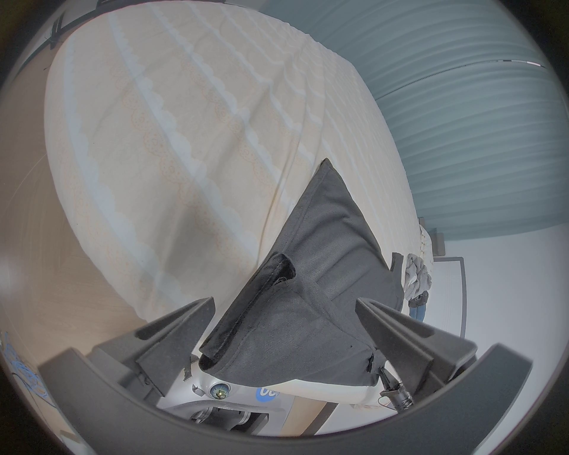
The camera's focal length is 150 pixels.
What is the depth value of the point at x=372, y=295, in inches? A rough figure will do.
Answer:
Looks like 11 in.
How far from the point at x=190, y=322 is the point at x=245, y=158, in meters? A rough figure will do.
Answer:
About 0.15 m apart.
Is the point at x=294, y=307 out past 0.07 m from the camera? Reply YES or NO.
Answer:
YES
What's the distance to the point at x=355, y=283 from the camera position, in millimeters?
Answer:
It's roughly 240 mm from the lens.
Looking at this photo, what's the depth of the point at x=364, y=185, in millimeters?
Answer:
Around 340 mm.
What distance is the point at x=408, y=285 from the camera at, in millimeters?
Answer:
The depth is 539 mm.
